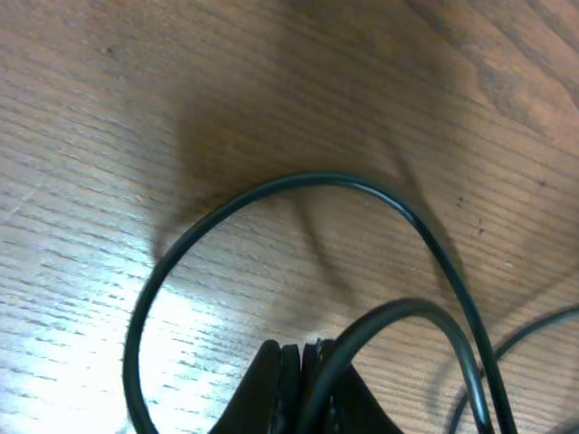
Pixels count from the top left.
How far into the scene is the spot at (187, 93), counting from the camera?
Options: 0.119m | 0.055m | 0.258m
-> 0.119m
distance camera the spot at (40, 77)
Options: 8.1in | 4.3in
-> 4.3in
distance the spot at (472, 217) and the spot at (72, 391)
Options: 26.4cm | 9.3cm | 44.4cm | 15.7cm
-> 15.7cm
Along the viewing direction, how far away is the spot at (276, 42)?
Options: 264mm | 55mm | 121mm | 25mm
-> 121mm
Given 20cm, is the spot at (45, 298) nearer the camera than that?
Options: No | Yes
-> Yes
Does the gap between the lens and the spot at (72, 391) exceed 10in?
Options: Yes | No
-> No
